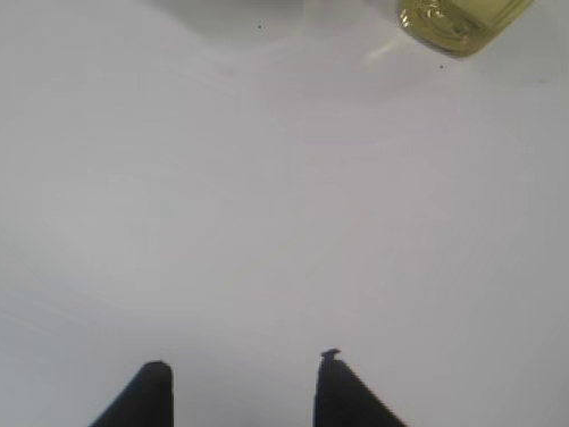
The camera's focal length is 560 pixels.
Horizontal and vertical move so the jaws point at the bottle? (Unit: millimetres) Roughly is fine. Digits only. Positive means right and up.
129, 78
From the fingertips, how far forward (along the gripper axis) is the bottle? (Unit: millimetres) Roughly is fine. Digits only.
261
